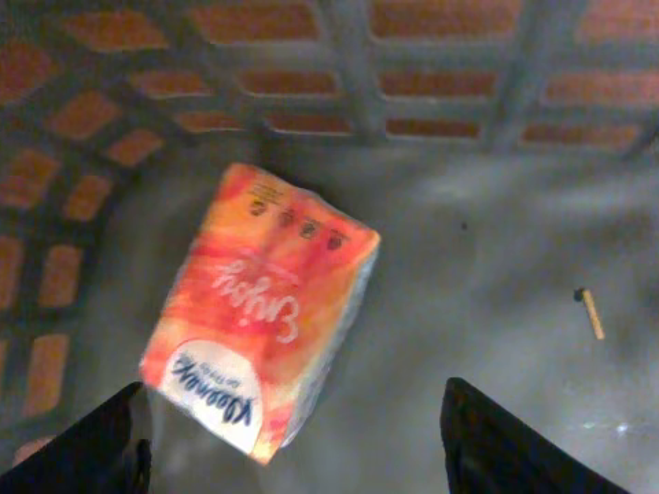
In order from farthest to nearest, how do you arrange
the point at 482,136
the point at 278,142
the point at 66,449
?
the point at 278,142
the point at 482,136
the point at 66,449

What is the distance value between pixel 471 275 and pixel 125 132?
0.382 ft

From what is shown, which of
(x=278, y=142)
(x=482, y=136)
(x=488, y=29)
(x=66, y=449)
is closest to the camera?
(x=66, y=449)

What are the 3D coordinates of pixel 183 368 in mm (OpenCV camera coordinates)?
(-45, 37, 133)

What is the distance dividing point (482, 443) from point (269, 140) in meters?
0.110

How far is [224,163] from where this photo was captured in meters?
0.157

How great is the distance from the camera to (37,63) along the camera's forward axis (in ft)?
0.325

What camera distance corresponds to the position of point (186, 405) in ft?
0.436

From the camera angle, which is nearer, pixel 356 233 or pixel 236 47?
pixel 236 47

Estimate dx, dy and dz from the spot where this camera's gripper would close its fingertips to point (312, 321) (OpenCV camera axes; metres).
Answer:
(0.003, -0.013, 0.030)

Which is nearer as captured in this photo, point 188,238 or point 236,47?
point 236,47

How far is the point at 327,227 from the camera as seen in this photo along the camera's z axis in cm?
12.8

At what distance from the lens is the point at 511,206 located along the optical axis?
0.454ft

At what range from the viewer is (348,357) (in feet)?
0.484

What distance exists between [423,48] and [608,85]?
0.130ft

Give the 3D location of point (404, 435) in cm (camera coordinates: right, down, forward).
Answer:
(2.3, 6.0, 14.2)

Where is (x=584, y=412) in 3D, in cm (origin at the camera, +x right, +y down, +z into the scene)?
(7.3, 4.8, 13.2)

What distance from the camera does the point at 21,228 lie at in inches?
4.99

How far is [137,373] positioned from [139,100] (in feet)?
0.325

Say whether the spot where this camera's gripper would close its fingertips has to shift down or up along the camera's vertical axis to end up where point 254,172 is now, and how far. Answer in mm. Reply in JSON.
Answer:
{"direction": "up", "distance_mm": 57}

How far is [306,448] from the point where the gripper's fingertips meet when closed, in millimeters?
63

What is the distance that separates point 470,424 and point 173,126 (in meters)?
0.119

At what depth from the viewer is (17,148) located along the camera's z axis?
11.4 cm

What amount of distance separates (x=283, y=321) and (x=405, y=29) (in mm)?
79

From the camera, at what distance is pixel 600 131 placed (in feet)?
0.375

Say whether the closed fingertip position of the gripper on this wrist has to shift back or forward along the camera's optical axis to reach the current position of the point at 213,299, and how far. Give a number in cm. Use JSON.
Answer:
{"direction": "forward", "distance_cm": 3.8}
